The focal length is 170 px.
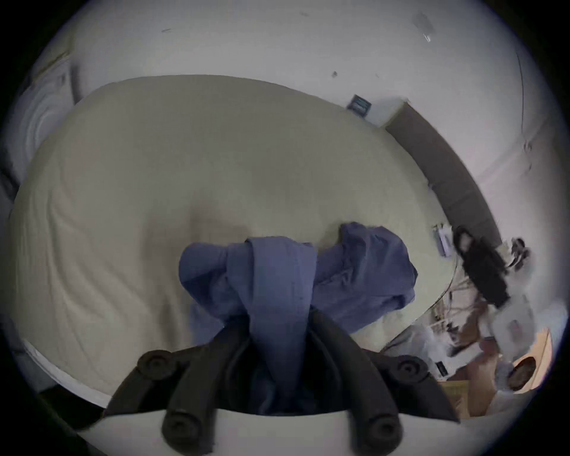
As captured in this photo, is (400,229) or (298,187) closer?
(298,187)

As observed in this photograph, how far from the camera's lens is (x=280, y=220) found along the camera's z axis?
0.276m

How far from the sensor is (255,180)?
294 mm

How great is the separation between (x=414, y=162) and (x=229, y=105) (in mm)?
1043

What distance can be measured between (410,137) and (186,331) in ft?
4.481

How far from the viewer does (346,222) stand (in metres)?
0.334

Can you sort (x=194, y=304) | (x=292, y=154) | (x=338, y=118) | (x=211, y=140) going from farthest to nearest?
1. (x=338, y=118)
2. (x=292, y=154)
3. (x=211, y=140)
4. (x=194, y=304)

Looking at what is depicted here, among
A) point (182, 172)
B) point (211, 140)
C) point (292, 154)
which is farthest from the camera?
point (292, 154)

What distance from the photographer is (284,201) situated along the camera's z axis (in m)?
0.297

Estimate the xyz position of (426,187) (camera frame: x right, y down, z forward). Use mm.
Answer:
(775, -229, 695)

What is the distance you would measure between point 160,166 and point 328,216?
330 millimetres

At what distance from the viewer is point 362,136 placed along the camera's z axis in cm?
64.6

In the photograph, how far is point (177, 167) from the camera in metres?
0.245

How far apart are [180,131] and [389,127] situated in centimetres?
131.5

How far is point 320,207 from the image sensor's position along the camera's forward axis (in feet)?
1.065

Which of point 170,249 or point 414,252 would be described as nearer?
point 170,249

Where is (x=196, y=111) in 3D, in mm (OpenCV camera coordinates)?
(-237, -313, 336)

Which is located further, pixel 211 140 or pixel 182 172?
pixel 211 140

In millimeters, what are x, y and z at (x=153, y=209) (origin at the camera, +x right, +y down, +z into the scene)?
(-196, -29, 201)

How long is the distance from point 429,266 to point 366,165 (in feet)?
1.338

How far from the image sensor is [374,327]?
0.260 m

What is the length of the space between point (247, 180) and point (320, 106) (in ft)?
2.219

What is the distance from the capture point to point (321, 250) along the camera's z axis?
0.919ft
